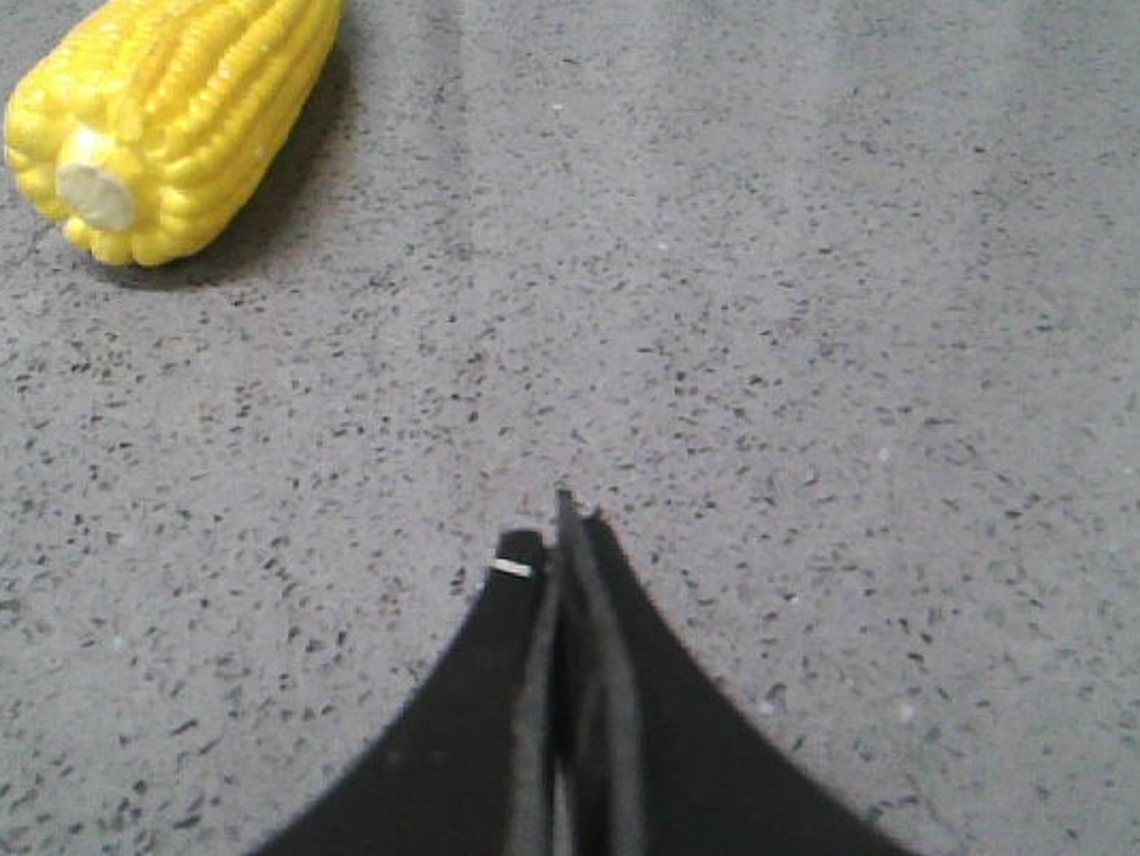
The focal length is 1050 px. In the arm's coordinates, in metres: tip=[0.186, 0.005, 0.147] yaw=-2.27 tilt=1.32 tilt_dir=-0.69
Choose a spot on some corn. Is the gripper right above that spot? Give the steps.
Corn: at (182, 84)
Spot straight below the gripper: (580, 819)
Gap right in the picture ≈ -0.080 m
Gap up in the picture ≈ 0.135 m
Picture right, in the arm's axes = (cos(yaw), sin(yaw)) = (cos(-2.27), sin(-2.27)) = (-0.644, -0.765)
Picture up, in the arm's axes = (-sin(yaw), cos(yaw)) = (0.765, -0.644)
Move = gap right * picture right + gap up * picture up = -0.080 * (-0.644, -0.765) + 0.135 * (0.765, -0.644) = (0.155, -0.026) m
Target = tip + move = (0.186, 0.005) + (0.155, -0.026) = (0.341, -0.021) m
Length of the move = sqrt(0.155^2 + (-0.026)^2) = 0.157 m
Lined up (within 0.02 m)? 0.157 >= 0.02, so no
